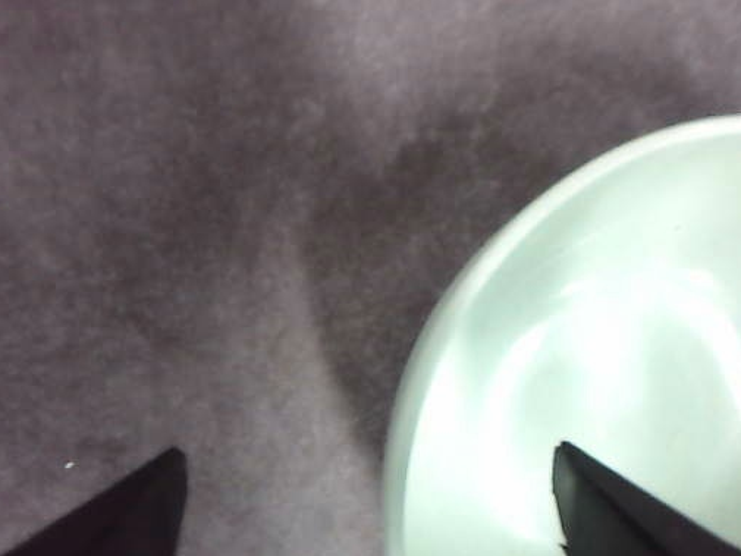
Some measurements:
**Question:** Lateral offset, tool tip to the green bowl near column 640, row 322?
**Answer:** right 0.064 meters

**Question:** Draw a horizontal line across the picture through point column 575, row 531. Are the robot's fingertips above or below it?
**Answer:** above

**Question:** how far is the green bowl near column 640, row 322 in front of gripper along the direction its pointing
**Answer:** 0.045 meters

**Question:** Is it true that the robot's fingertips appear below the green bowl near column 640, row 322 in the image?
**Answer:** yes

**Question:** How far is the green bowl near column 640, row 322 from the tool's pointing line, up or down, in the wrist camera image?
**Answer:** up 0.010 meters

